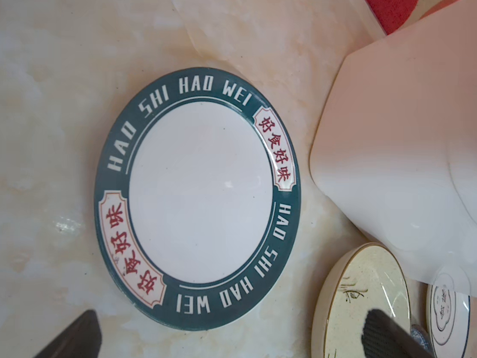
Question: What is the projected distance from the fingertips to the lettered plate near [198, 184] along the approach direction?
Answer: 12.8 centimetres

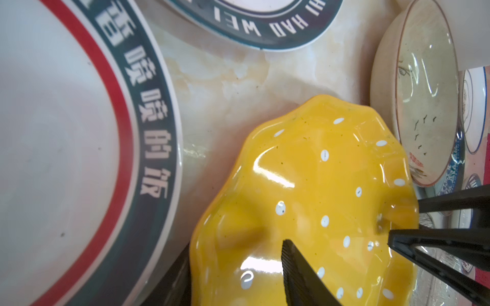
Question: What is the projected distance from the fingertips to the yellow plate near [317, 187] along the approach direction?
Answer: 3.7 centimetres

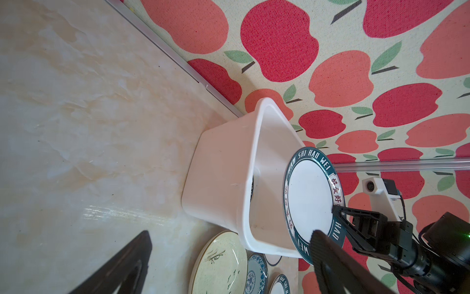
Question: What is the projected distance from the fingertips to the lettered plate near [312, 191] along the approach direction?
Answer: 14.8 centimetres

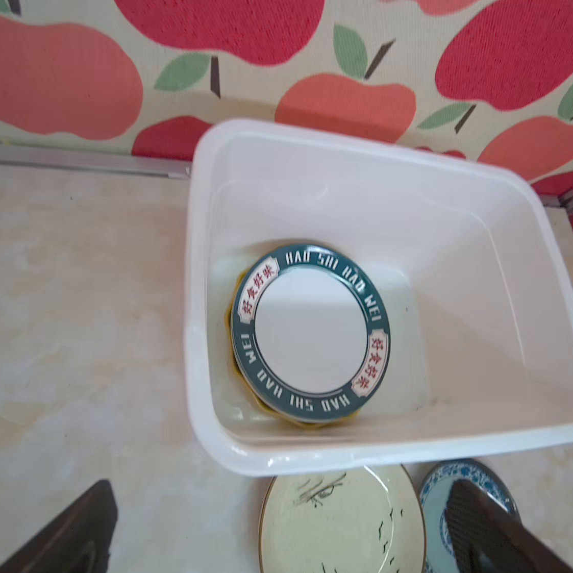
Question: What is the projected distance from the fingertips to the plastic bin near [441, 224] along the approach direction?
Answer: 32.0 centimetres

